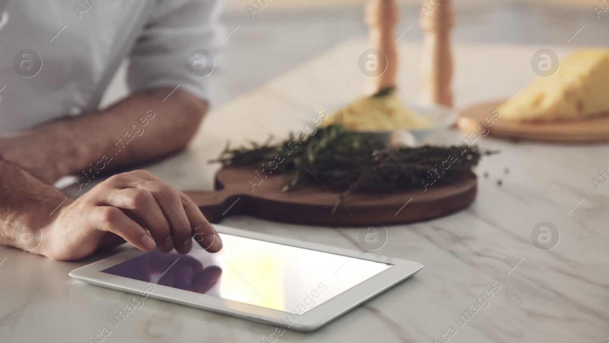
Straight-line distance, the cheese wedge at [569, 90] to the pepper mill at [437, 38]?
21.1cm
